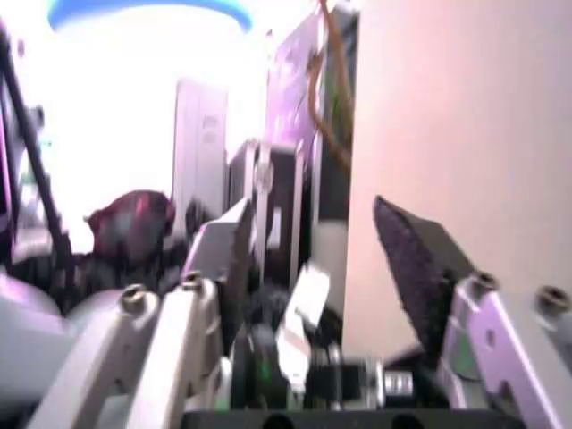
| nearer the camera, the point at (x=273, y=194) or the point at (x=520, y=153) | the point at (x=520, y=153) |
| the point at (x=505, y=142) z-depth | 43.8 cm |
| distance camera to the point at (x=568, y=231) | 36.8 cm |
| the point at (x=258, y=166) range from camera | 120.6 cm |
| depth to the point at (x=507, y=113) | 43.8 cm |
